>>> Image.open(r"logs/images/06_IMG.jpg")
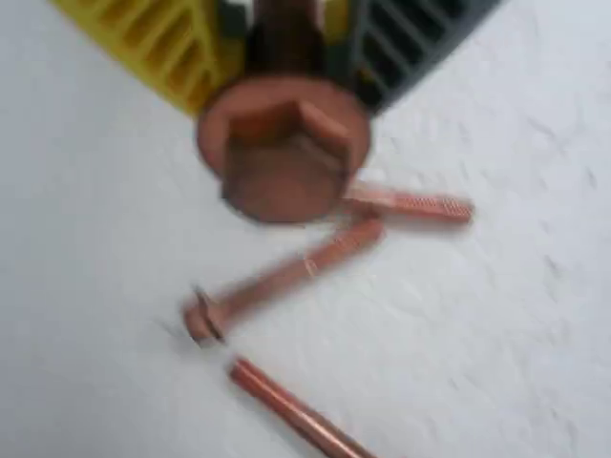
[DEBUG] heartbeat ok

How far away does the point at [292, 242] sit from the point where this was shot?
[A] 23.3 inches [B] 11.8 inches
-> [B] 11.8 inches
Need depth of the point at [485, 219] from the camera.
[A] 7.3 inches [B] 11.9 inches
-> [B] 11.9 inches
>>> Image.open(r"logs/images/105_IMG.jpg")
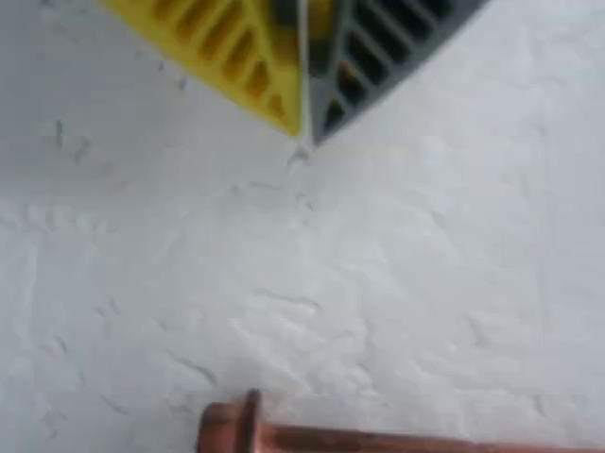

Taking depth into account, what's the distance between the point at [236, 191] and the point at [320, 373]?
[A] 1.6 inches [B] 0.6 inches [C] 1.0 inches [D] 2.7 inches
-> [D] 2.7 inches
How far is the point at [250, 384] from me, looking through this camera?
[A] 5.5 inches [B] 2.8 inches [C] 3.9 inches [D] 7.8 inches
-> [A] 5.5 inches
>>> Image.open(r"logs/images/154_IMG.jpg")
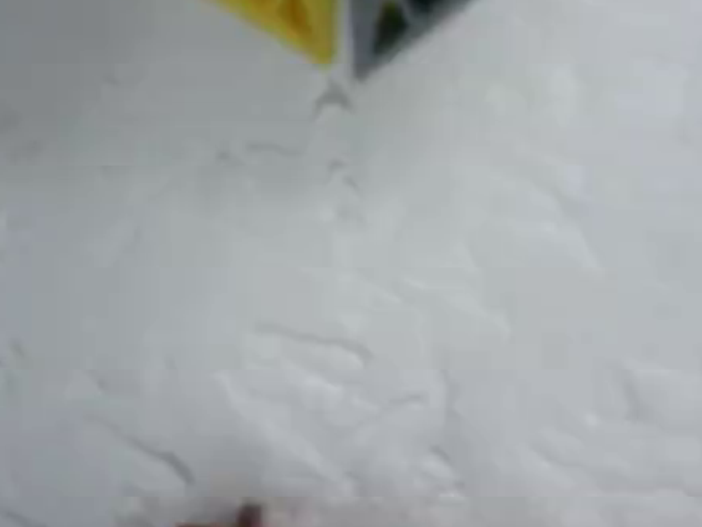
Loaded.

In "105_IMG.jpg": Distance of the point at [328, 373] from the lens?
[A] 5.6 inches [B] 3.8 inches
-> [A] 5.6 inches
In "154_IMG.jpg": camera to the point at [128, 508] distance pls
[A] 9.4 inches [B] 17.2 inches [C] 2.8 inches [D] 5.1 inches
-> [D] 5.1 inches
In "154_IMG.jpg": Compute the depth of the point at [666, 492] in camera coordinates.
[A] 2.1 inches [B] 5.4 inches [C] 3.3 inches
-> [B] 5.4 inches
